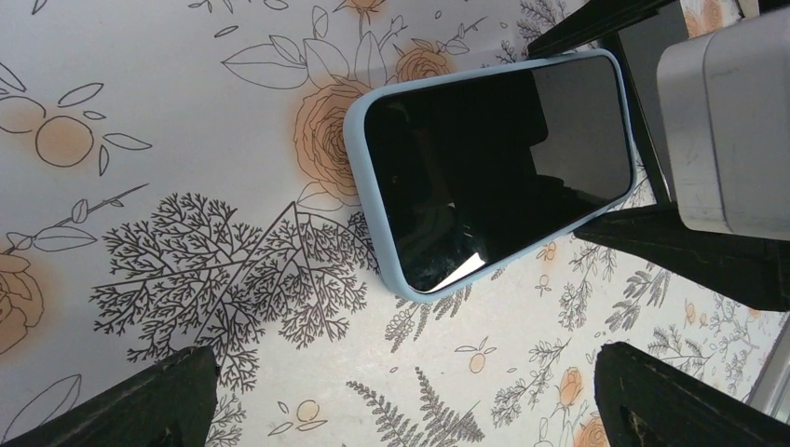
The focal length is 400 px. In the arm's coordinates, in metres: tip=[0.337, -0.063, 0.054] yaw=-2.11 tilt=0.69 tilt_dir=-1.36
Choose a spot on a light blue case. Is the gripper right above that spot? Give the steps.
Light blue case: pixel (393, 278)
Where the gripper would land: (332, 327)
Offset right in the image ≈ 0.019 m
Offset up in the image ≈ 0.016 m
Image right, in the arm's axes = (cos(yaw), sin(yaw)) = (cos(-2.11), sin(-2.11)) = (-0.513, -0.858)
Image up, in the arm's axes = (-sin(yaw), cos(yaw)) = (0.858, -0.513)
Move = offset right × image right + offset up × image up = 0.019 × (-0.513, -0.858) + 0.016 × (0.858, -0.513) = (0.004, -0.025) m
Goal = tip + move = (0.337, -0.063) + (0.004, -0.025) = (0.341, -0.088) m
Length of the move = √(0.004² + (-0.025)²) = 0.025 m
Lined up (within 0.02 m)? 0.025 ≥ 0.02, so no
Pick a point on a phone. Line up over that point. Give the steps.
Phone: pixel (489, 149)
Where the gripper would land: (332, 327)
Offset right in the image ≈ 0.060 m
Offset up in the image ≈ 0.063 m
Image right, in the arm's axes = (cos(yaw), sin(yaw)) = (cos(-2.11), sin(-2.11)) = (-0.513, -0.858)
Image up, in the arm's axes = (-sin(yaw), cos(yaw)) = (0.858, -0.513)
Move = offset right × image right + offset up × image up = 0.060 × (-0.513, -0.858) + 0.063 × (0.858, -0.513) = (0.023, -0.084) m
Goal = tip + move = (0.337, -0.063) + (0.023, -0.084) = (0.360, -0.147) m
Length of the move = √(0.023² + (-0.084)²) = 0.087 m
Lined up before moving (within 0.02 m)? 0.087 ≥ 0.02, so no
